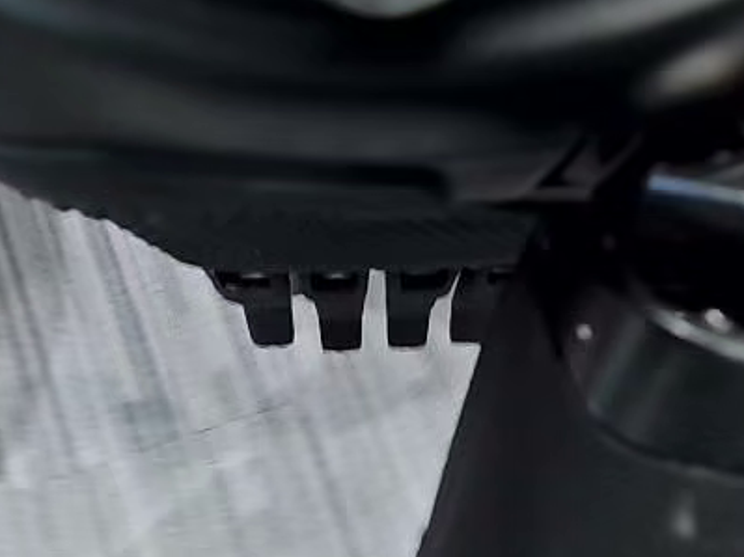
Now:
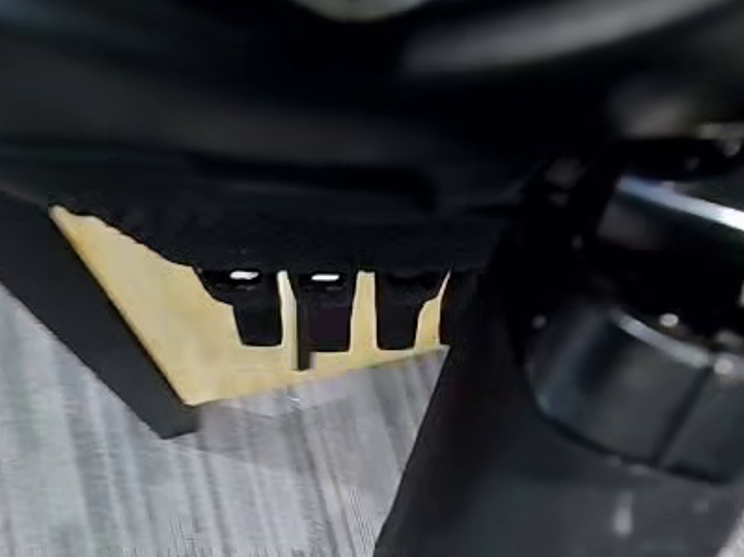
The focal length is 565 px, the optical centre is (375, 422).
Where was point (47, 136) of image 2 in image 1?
on the gripper
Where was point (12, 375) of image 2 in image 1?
hidden
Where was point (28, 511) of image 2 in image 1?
[189, 361]
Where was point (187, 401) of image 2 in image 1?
hidden
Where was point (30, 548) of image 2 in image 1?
[196, 391]
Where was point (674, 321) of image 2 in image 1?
on the gripper
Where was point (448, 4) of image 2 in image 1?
on the gripper
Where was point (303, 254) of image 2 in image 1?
on the gripper
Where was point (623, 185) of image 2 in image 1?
on the gripper
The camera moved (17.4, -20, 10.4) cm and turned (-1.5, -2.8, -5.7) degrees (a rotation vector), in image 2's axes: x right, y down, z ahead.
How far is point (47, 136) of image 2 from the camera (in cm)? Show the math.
Same point in image 1: it moves with the camera, so can't triangulate
Estimated depth ~ 5.2 cm
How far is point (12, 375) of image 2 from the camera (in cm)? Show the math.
Same point in image 1: hidden, so can't triangulate
Estimated depth ~ 60.7 cm
